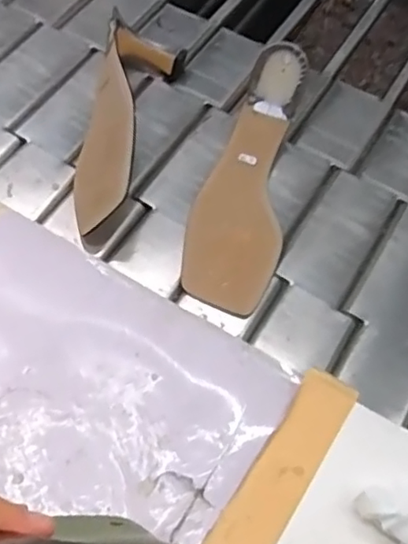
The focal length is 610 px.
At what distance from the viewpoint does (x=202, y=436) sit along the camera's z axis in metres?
0.36

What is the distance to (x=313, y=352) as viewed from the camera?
0.46 metres

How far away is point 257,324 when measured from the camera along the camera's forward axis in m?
0.46

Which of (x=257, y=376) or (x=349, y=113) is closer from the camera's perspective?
(x=257, y=376)

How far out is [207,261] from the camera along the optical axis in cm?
47.8

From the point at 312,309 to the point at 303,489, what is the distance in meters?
0.16

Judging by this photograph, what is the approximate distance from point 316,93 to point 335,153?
0.259 ft

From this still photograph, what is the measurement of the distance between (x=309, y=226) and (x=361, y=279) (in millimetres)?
60

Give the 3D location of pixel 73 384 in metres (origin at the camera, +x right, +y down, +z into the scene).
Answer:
(-0.081, 0.070, 0.375)

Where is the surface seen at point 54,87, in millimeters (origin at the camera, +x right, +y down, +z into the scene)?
(-136, -168, 558)

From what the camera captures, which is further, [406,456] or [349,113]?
[349,113]

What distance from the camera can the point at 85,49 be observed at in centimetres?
58.7

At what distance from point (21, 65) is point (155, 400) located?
1.189 feet

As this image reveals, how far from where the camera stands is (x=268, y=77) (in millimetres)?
509

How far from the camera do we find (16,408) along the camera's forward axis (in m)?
0.36

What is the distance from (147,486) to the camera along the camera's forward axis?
1.143 feet

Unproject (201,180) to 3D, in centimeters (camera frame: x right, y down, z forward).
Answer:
(-0.2, -7.7, 51.5)

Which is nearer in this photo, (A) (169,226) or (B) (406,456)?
(B) (406,456)

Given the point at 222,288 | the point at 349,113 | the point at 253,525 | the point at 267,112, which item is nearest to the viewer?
the point at 253,525

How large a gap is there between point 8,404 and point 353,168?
1.150ft

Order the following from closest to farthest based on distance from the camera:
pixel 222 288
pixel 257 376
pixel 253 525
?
pixel 253 525
pixel 257 376
pixel 222 288

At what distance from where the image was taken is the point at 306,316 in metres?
0.47

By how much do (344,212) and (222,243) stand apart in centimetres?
11.2
